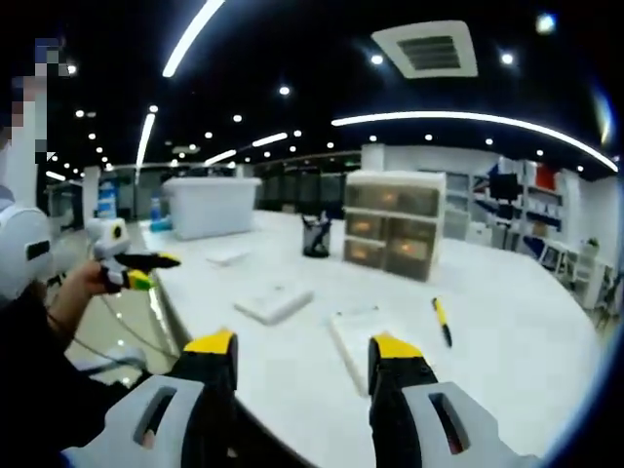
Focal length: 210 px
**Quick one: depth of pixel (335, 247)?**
It's about 700 millimeters away.

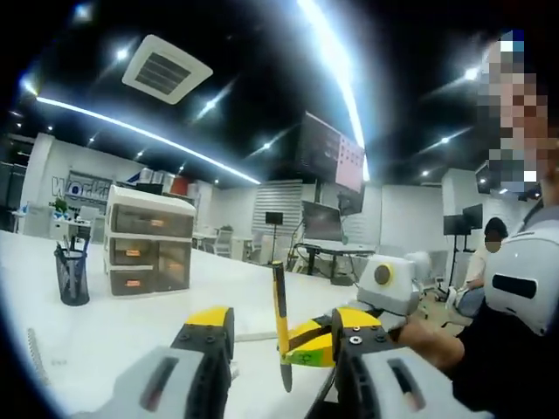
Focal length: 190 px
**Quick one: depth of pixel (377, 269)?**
It's about 185 millimeters away.

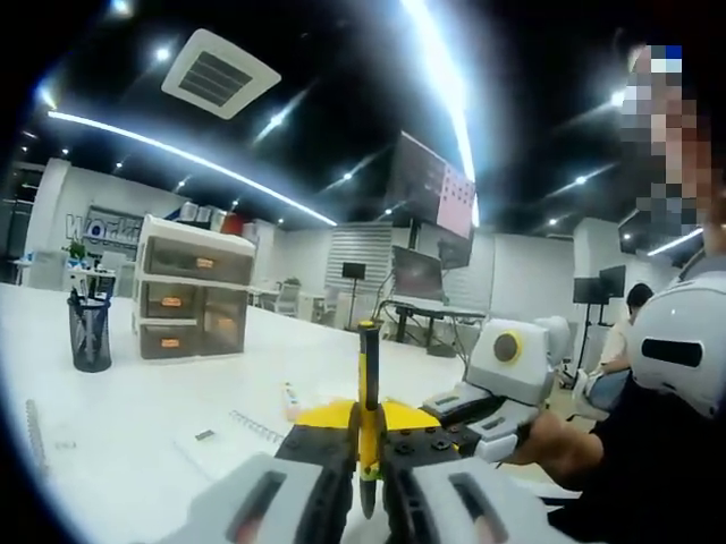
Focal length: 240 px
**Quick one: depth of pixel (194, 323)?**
It's about 330 millimeters away.

